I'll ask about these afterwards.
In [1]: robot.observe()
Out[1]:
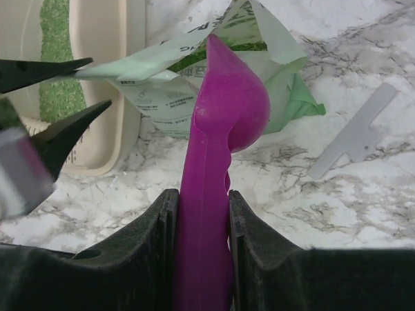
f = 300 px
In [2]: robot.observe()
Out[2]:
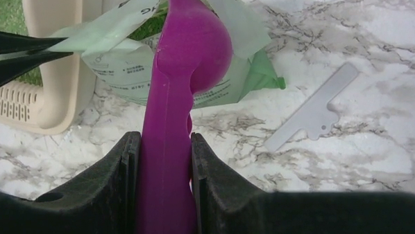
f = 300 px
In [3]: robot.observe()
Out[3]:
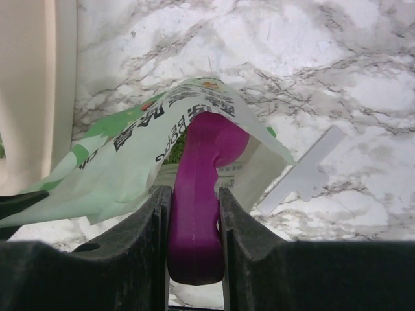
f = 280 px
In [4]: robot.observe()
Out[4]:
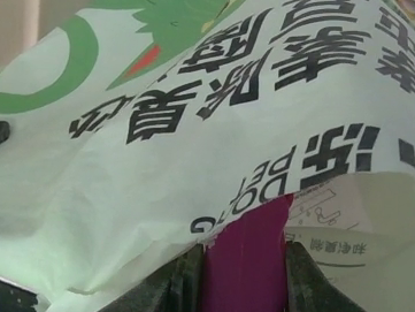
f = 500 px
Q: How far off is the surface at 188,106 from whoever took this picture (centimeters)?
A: 16.4 cm
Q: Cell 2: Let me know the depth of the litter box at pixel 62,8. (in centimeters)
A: 35.5 cm
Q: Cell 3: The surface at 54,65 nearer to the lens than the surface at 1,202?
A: nope
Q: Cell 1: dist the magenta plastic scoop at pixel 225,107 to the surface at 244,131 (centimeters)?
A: 1.7 cm
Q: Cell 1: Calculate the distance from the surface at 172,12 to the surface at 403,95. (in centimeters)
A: 34.9 cm
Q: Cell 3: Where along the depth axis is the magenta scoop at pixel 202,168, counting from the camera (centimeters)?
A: 15.0 cm
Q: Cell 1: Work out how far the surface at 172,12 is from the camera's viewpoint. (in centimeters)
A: 46.9 cm
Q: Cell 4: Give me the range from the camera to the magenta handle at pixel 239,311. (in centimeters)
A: 11.0 cm
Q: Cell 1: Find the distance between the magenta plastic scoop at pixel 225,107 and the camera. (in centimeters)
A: 16.3 cm
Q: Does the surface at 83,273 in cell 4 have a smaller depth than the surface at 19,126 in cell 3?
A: yep
